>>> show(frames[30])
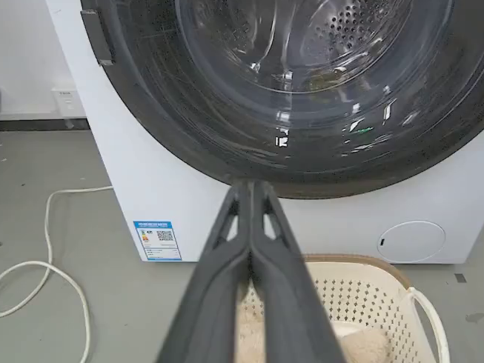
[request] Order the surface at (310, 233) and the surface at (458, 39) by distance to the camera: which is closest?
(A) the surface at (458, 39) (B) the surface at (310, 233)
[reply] A
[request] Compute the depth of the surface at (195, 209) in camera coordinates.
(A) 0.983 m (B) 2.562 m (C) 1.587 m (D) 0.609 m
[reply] D
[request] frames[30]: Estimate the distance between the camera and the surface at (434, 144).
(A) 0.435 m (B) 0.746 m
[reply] A
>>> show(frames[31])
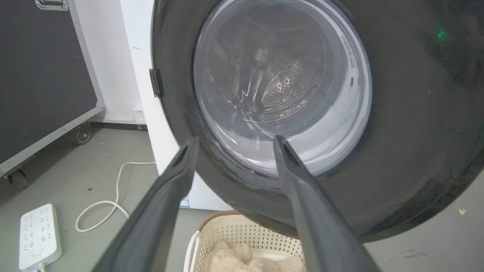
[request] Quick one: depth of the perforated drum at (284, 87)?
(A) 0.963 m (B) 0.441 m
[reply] B
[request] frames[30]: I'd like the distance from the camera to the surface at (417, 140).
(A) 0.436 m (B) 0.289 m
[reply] A
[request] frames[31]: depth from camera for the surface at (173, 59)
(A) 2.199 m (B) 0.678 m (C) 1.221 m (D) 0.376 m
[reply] D
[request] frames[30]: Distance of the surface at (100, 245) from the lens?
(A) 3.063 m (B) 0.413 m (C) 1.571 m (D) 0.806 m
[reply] D
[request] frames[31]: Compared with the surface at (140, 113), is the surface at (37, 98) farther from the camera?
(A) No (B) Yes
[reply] A
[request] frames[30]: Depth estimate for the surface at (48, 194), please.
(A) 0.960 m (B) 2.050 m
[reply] A
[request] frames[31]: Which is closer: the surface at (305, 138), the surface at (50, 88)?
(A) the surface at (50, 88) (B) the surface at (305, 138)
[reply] B
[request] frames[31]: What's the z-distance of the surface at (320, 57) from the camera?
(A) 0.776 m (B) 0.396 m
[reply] B
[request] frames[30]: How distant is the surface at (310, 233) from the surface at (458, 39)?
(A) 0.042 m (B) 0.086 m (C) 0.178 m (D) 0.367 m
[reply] D
